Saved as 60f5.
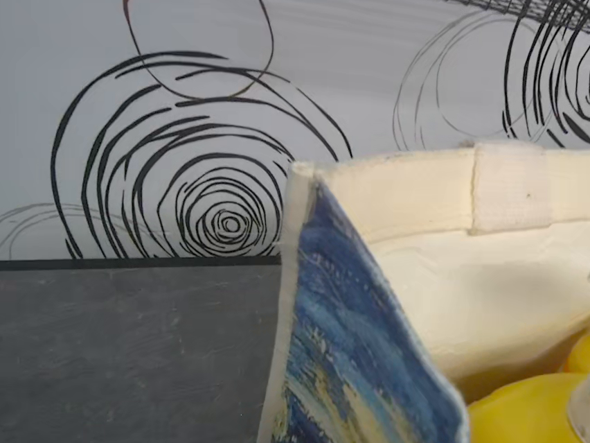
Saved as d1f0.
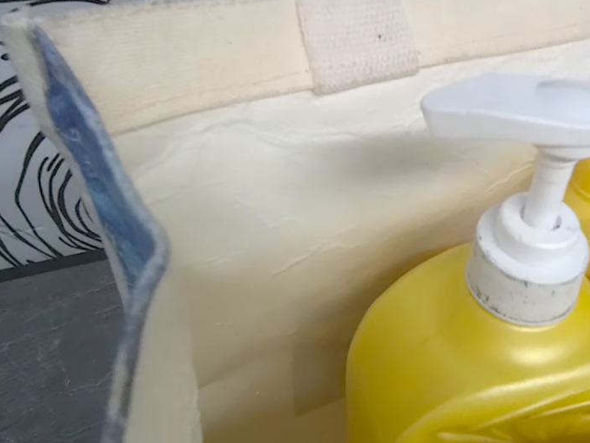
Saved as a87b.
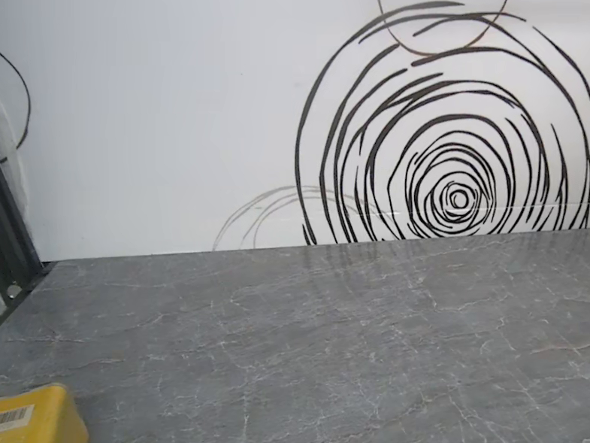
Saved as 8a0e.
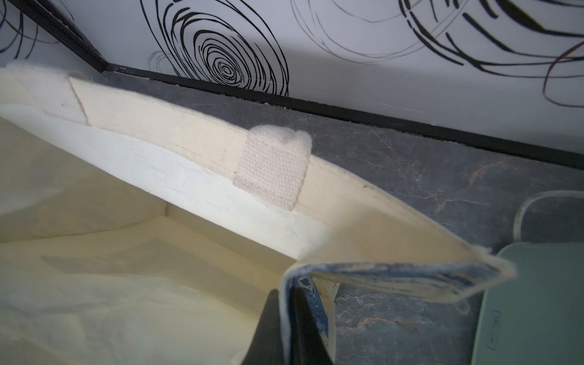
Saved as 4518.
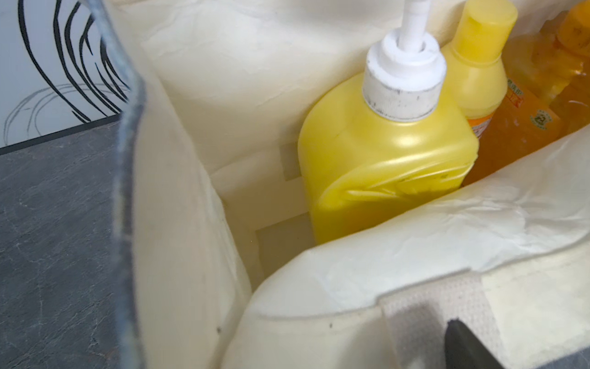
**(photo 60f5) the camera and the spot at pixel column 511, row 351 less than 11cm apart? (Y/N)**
N.

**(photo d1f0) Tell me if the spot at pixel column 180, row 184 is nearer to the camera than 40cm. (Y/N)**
Y.

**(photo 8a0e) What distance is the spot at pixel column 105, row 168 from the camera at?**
That's 16.6cm.

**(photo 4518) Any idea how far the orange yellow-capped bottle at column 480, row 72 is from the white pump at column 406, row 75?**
They're about 7.8cm apart.

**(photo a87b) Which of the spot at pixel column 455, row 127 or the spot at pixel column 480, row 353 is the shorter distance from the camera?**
The nearer one is the spot at pixel column 480, row 353.

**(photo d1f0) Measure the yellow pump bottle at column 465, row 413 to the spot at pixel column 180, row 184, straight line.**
10.5cm or so.

